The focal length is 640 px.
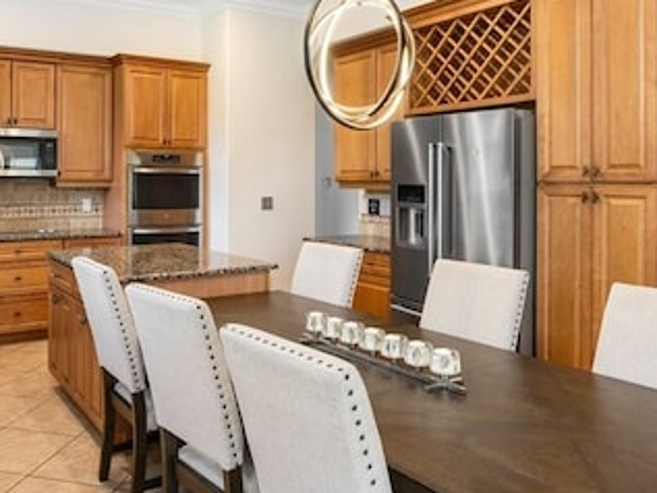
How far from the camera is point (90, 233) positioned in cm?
483

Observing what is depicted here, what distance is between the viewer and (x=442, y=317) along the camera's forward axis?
102 inches

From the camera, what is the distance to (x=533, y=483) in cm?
127

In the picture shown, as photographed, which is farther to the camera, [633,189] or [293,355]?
[633,189]

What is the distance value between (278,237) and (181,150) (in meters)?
1.13

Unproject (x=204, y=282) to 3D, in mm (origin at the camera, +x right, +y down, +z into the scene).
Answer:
(-591, 167, 2974)

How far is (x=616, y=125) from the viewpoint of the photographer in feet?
9.93

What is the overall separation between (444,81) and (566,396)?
8.17ft

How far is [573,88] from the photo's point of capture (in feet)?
10.4

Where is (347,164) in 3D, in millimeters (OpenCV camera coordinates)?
(117, -606, 4709)

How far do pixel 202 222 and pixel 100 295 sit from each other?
306 centimetres

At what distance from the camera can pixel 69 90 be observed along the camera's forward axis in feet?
15.7

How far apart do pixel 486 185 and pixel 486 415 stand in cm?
202

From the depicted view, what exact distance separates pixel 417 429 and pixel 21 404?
110 inches

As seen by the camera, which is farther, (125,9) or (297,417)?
(125,9)

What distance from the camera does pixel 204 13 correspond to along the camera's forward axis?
17.7 feet

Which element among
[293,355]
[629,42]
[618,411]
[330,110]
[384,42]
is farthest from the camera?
[384,42]

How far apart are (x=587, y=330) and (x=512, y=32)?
154cm

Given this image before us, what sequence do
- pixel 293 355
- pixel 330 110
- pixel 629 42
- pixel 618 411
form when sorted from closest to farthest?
1. pixel 293 355
2. pixel 618 411
3. pixel 330 110
4. pixel 629 42

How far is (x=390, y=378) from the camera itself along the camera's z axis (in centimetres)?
185

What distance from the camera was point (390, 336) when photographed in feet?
6.49

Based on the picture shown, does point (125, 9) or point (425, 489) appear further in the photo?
point (125, 9)

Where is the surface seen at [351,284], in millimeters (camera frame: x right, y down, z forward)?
(84, 160, 2856)
